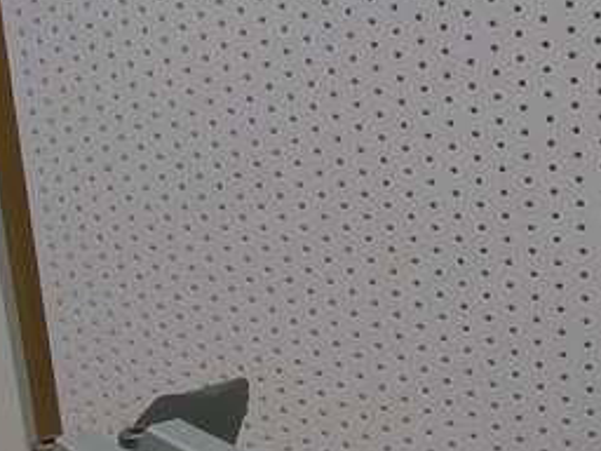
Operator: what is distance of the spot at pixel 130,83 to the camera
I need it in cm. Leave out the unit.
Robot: 71.9
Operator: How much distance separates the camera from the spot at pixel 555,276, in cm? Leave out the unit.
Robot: 59.4
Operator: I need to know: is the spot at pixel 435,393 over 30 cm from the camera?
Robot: Yes
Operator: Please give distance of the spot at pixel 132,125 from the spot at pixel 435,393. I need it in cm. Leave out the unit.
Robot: 30.5
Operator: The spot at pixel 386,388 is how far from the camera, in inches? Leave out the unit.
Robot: 26.5
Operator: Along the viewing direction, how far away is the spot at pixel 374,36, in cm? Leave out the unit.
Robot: 61.7
